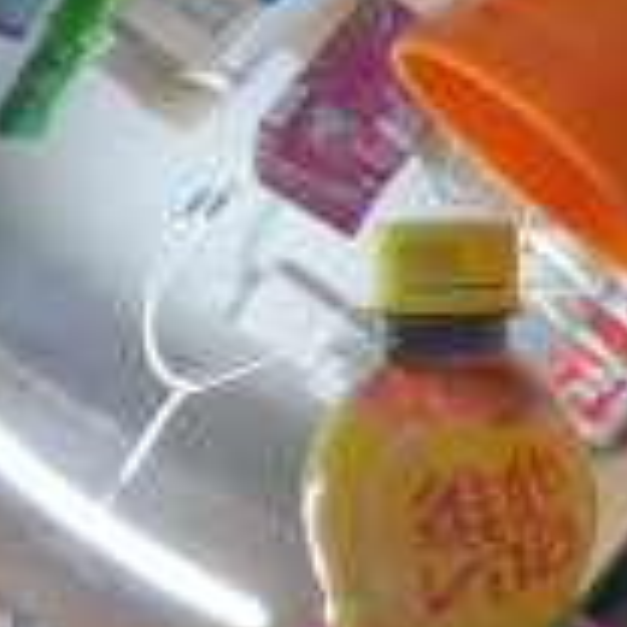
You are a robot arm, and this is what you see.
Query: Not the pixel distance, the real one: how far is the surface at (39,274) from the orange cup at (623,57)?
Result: 63.9 cm
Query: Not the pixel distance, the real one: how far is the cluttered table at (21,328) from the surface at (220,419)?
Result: 29.4 cm
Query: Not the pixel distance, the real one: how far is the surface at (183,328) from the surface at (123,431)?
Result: 13.3 cm
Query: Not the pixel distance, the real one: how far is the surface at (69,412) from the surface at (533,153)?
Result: 50.2 cm
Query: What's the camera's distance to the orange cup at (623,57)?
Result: 6.5 cm
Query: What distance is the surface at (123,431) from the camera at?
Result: 54.4 cm
